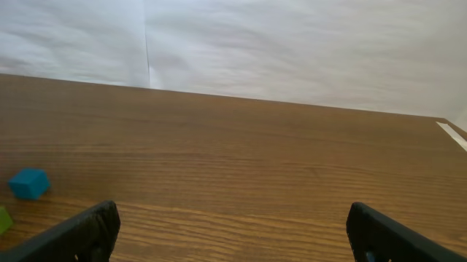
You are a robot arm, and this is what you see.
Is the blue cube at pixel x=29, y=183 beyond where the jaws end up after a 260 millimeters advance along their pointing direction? No.
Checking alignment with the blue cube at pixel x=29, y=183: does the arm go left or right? left
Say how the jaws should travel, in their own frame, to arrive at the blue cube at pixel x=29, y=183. Left 252 millimeters, down 118 millimeters, forward 149 millimeters.
